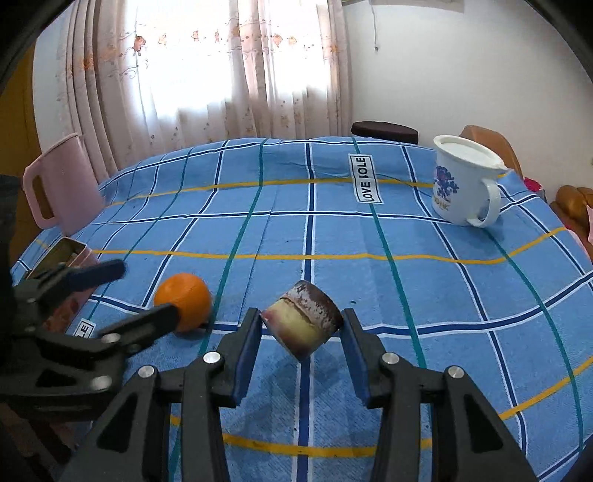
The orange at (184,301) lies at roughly 14.1 cm from the camera.
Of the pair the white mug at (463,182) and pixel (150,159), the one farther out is pixel (150,159).
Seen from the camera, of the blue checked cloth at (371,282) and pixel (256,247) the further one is pixel (256,247).
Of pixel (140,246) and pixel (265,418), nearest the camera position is pixel (265,418).
